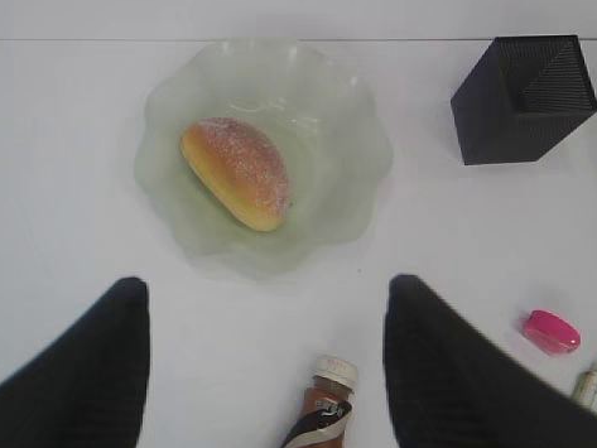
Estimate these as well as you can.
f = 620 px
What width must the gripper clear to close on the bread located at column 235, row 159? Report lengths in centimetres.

6.5 centimetres

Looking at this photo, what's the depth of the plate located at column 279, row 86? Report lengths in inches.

23.2 inches

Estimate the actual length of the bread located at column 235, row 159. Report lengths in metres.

0.108 metres

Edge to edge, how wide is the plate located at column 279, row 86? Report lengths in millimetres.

206 millimetres

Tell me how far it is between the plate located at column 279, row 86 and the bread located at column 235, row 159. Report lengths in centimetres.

11.2 centimetres

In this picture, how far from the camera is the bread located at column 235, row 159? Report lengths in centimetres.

51.0 centimetres

